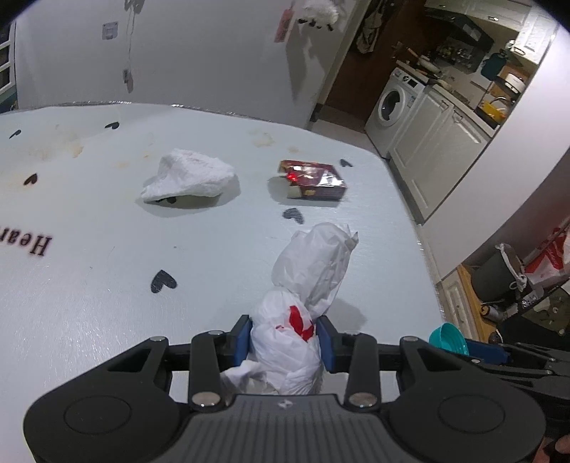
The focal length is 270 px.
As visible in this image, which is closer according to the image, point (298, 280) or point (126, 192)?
point (298, 280)

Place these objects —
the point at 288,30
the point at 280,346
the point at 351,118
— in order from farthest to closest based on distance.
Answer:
the point at 351,118
the point at 288,30
the point at 280,346

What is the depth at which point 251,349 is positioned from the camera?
125 millimetres

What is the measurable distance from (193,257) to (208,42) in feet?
2.114

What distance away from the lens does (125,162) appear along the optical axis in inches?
12.05

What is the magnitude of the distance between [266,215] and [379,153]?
2.347 m

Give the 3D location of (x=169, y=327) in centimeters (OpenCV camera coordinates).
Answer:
(-10.0, 5.9, 21.1)

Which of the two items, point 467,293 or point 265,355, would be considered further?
point 467,293

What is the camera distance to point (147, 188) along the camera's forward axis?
27.8 cm

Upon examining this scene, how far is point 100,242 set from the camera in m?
0.232

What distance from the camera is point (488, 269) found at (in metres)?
1.089

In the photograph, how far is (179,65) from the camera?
0.560 metres

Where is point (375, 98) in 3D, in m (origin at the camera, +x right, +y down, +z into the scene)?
(1.007, -1.784, 2.443)

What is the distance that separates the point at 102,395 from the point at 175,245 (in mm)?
224

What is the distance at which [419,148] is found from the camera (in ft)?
5.645

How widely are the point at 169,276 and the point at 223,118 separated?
0.340 meters

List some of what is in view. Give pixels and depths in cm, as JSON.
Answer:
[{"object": "washing machine", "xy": [394, 107], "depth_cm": 202.1}, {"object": "plain white wall", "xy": [200, 61], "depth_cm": 55.8}]

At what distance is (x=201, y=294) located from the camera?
239 millimetres
